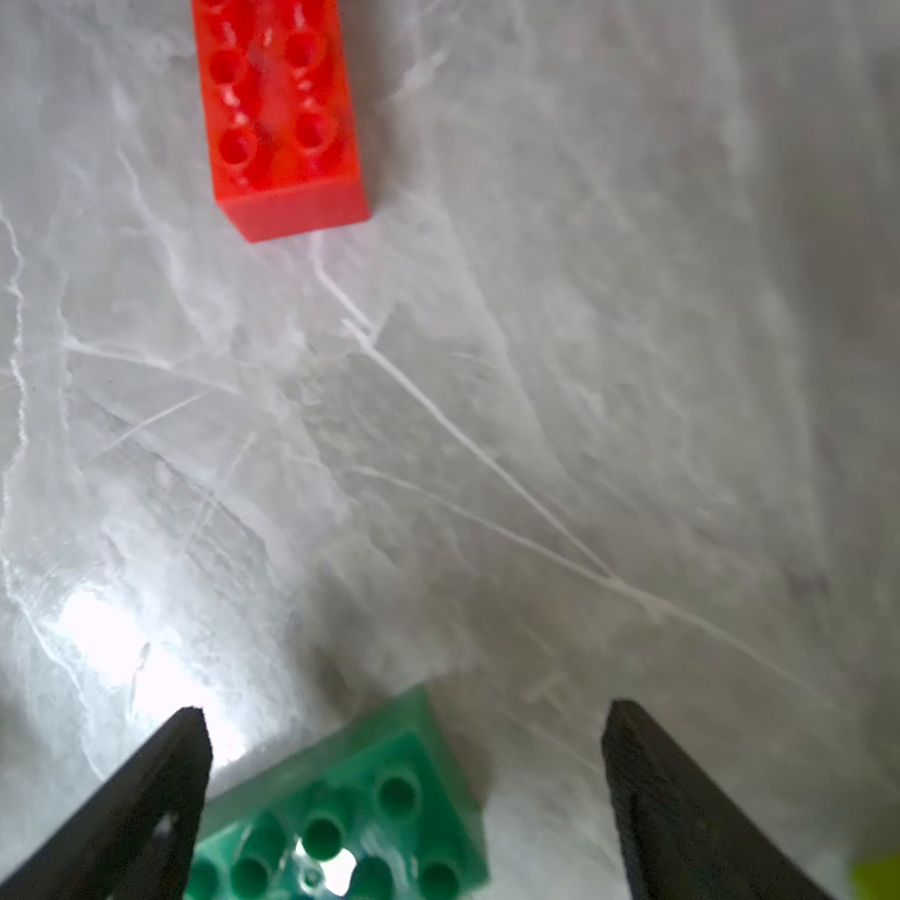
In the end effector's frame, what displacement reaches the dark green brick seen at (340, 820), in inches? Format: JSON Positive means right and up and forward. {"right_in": -0.4, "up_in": -0.7, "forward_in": -0.2}
